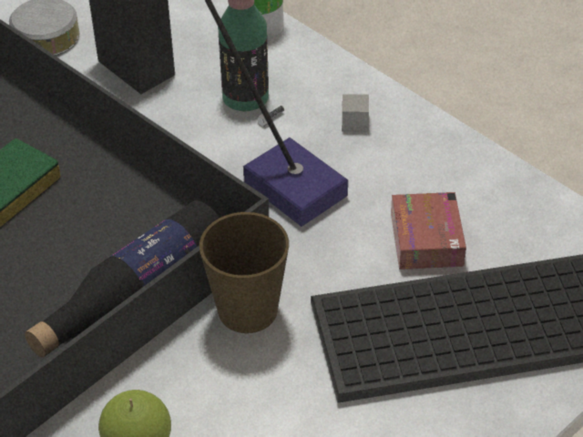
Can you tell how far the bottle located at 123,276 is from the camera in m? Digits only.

1.27

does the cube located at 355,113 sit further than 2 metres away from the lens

no

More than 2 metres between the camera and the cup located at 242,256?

no

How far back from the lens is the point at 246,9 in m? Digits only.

1.46

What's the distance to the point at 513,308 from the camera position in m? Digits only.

1.31

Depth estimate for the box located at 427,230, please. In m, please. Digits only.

1.36

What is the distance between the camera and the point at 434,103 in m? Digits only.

2.49

